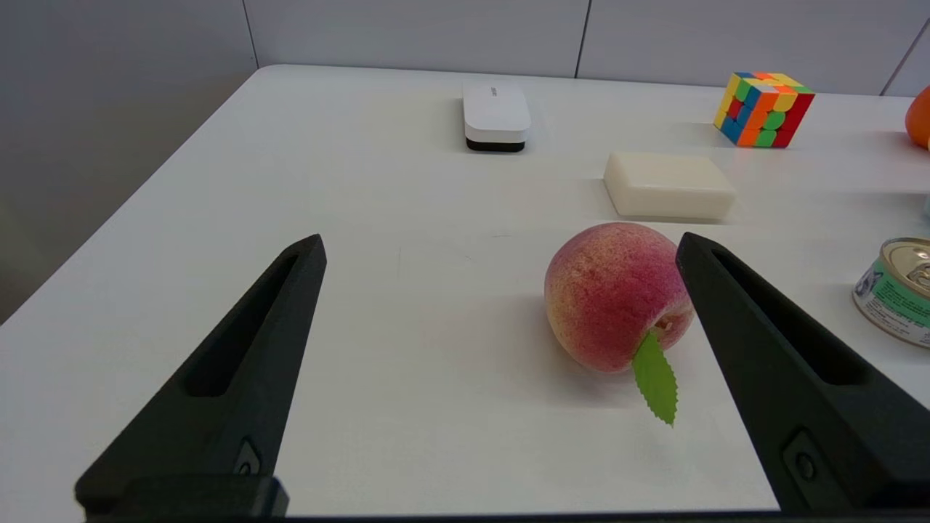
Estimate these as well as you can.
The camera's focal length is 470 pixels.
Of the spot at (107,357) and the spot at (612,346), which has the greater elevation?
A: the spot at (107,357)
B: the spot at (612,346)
B
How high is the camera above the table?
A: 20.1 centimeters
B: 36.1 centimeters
A
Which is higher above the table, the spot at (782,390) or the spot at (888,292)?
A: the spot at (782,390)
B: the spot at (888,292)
A
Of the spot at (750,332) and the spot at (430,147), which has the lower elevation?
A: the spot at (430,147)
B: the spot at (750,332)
A
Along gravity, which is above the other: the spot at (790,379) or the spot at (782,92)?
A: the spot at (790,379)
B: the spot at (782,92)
A
